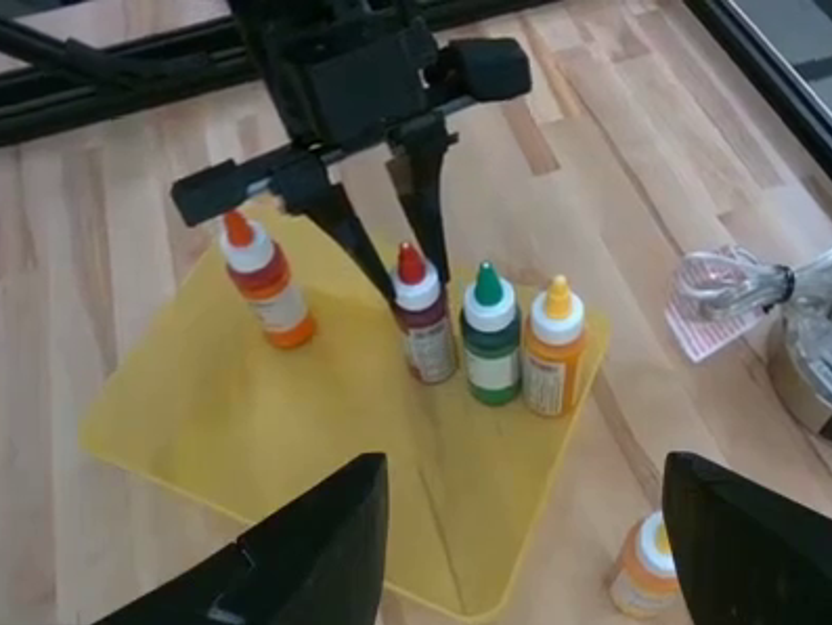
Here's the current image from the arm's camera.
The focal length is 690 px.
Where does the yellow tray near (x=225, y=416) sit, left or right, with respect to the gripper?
left
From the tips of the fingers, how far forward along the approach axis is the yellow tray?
roughly 30.8 centimeters
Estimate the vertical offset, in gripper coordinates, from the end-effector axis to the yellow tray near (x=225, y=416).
down: 12.5 centimeters
